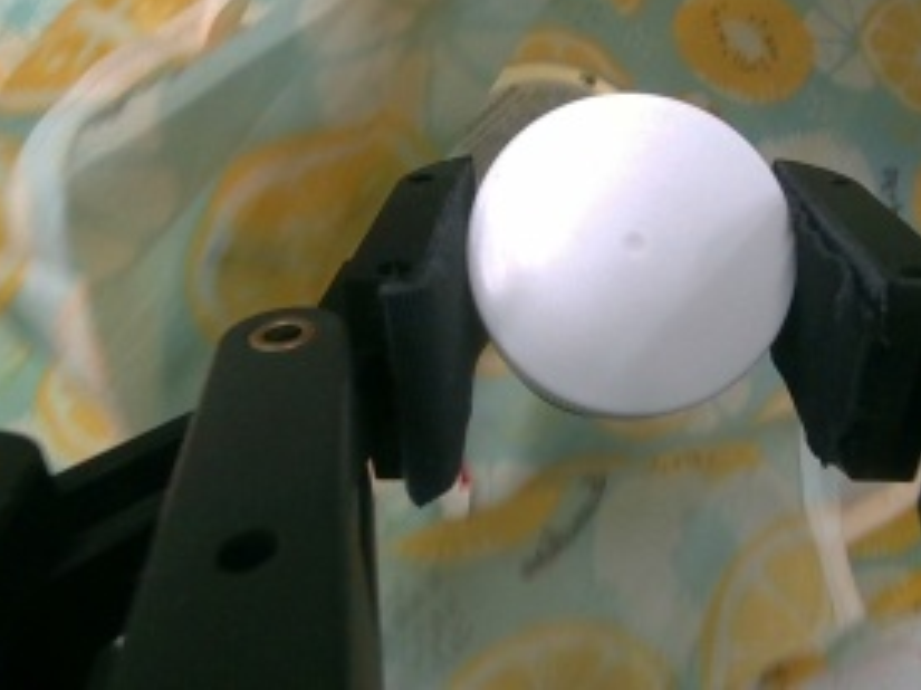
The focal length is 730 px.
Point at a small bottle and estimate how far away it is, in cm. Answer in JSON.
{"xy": [627, 252], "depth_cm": 8.1}
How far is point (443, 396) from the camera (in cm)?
7.4
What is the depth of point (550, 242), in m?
0.081
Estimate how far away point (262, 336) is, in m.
0.067
